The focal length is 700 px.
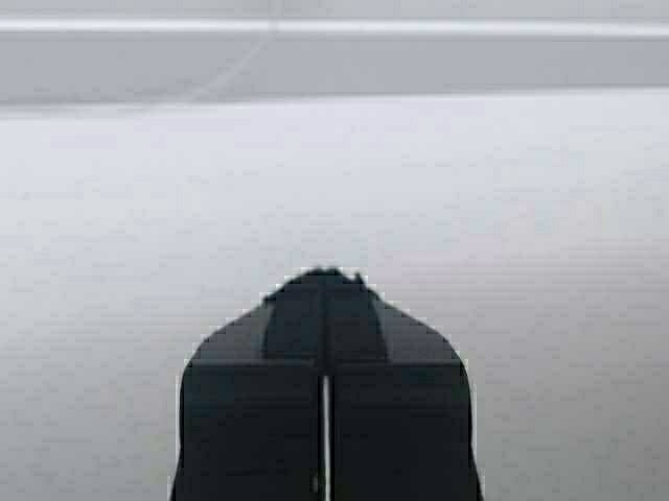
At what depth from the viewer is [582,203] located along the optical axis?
0.739 meters

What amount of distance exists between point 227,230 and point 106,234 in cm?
10.2

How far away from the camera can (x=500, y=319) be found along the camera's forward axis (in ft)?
1.980

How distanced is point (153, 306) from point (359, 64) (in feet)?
1.260

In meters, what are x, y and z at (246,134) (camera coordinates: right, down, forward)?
(-0.093, -0.141, 0.715)

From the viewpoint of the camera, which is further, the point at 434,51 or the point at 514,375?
the point at 434,51

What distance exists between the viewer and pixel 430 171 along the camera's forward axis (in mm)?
728

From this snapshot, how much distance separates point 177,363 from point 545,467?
0.925 feet

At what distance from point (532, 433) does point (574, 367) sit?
8.4cm

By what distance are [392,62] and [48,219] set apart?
412mm

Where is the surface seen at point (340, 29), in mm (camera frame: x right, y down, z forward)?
(3, -255, 731)

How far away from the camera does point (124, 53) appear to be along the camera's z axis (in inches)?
26.30

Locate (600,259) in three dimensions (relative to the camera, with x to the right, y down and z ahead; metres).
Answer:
(0.258, -0.012, 0.682)

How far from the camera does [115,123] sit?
691 mm

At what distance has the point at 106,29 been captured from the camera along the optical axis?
64.5 centimetres

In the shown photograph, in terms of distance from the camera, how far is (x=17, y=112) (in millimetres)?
672

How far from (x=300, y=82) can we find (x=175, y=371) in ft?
1.276

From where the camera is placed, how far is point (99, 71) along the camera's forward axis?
0.673 metres

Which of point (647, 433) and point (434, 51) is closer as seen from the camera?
point (647, 433)

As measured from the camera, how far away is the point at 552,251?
67.7 cm
